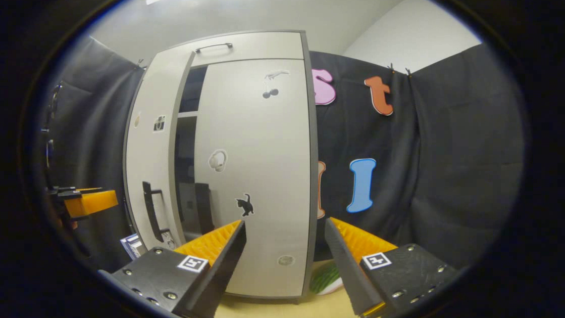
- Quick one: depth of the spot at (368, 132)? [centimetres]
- about 74.5 cm
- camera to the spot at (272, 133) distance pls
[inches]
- about 13.7 in
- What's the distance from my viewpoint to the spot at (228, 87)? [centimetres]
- about 33.6 cm
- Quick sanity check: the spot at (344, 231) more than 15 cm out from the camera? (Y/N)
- N
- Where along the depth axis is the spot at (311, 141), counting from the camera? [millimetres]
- about 353 mm
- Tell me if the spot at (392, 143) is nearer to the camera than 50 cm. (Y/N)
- N
